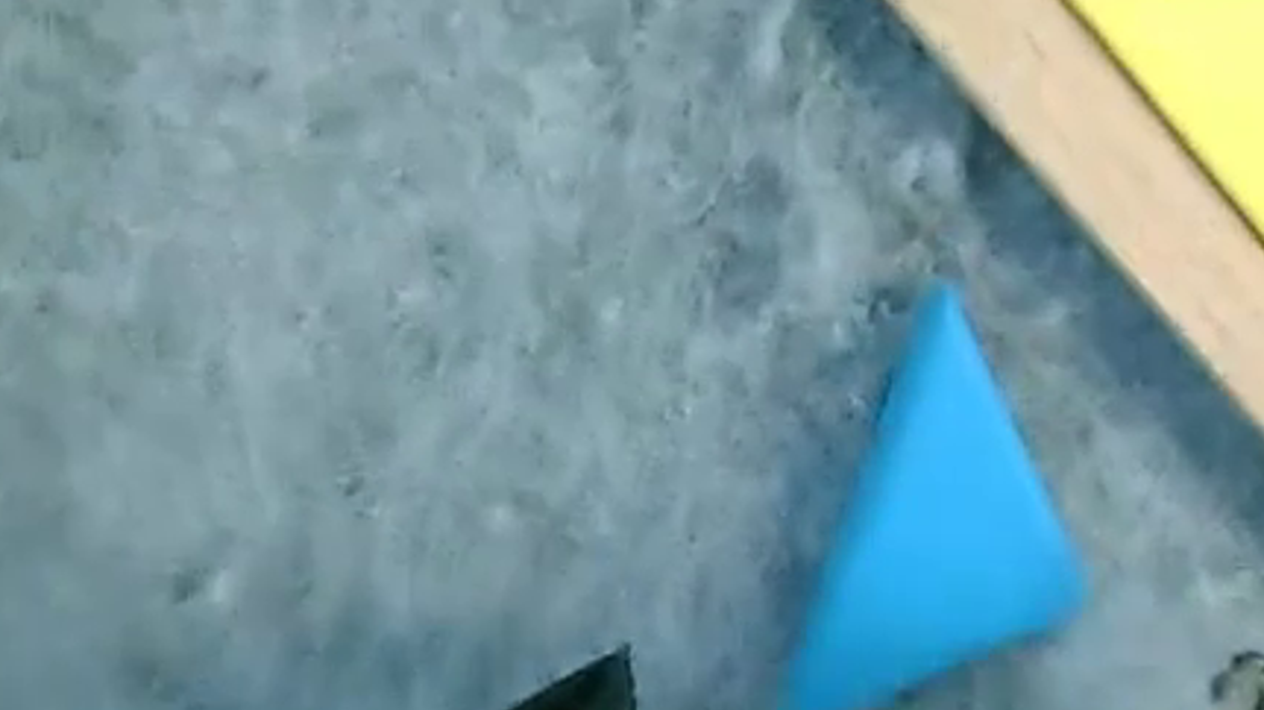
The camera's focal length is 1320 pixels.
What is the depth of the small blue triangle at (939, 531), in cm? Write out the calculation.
Real size ≈ 2.4 cm
Edge pixels: (851, 499), (1079, 583)
Size in pixels = sqrt((1079 - 851)^2 + (583 - 499)^2) = 243 px
Depth = focal length * real size / size in pixels = 1320 * 2.4 / 243 = 13.0 cm
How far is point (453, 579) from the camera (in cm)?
13.9
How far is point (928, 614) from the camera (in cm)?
13.4
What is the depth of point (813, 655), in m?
0.137
